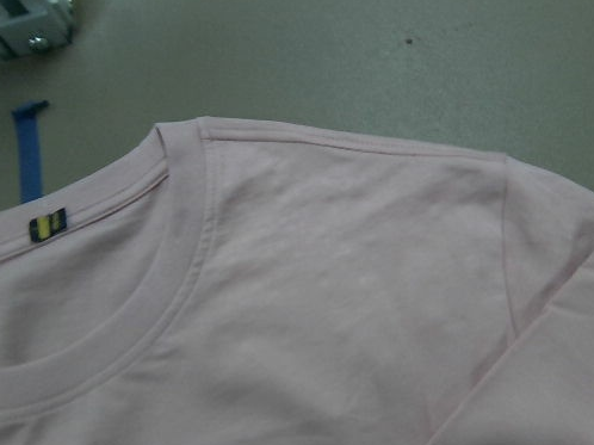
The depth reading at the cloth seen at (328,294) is 219 mm.
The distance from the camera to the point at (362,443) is 196 mm.
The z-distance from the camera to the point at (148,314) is 224 mm.
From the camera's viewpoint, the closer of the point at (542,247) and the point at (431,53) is the point at (542,247).
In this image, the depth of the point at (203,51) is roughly 272 mm.
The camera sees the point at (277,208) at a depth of 235 mm.
